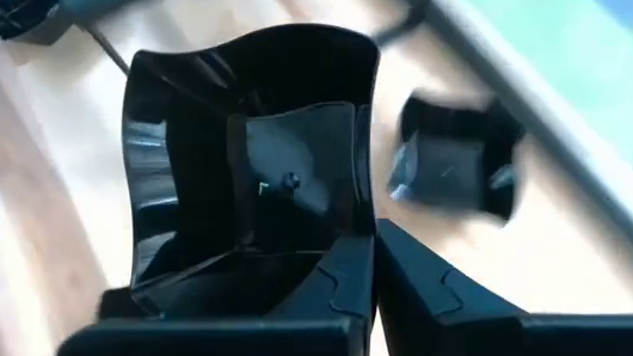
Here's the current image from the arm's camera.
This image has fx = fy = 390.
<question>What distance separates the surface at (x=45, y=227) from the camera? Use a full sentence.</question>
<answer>From where the picture was taken, the surface at (x=45, y=227) is about 28.7 cm away.</answer>
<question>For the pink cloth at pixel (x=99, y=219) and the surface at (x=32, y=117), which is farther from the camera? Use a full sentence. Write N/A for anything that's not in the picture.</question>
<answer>N/A</answer>
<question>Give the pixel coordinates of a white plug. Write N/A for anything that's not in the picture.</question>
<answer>N/A</answer>
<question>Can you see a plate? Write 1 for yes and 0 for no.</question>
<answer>1</answer>
